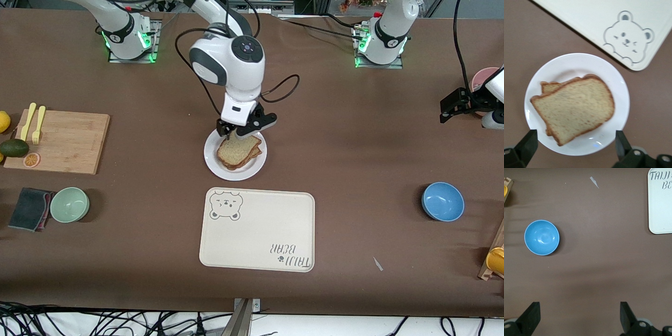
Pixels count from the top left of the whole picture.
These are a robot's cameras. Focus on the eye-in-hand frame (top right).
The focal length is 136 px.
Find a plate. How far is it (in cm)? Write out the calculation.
Position in the image: (579, 64)
Edge pixels: (546, 63), (607, 145)
Apparent span = √((607 - 546)² + (145 - 63)²) = 102 px
Actual span ≈ 22.9 cm
Distance from the camera = focal length × actual span / apparent span = 136 × 22.9 / 102 = 30.5 cm
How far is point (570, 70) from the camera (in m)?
0.298
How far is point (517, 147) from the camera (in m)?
0.115
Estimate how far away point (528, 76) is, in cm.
30.6
